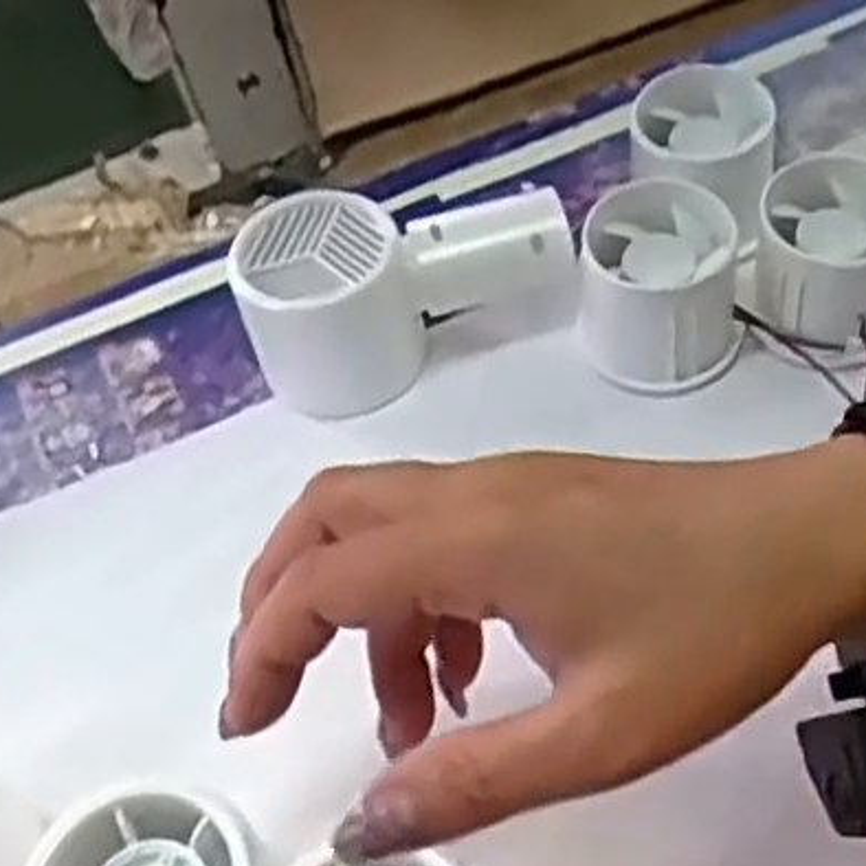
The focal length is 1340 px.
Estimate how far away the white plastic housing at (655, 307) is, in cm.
46.7
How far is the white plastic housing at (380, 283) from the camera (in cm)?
46.6
